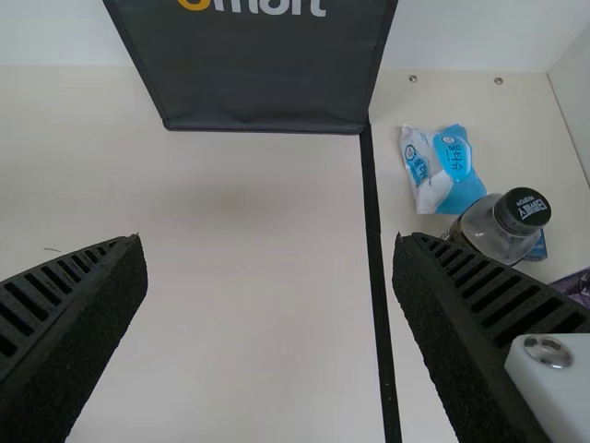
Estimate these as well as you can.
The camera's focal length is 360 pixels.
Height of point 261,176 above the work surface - 0 cm.
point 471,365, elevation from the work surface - 36 cm.
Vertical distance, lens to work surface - 44 cm.
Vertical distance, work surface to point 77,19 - 8 cm.
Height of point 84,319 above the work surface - 36 cm.
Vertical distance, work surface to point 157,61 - 12 cm.
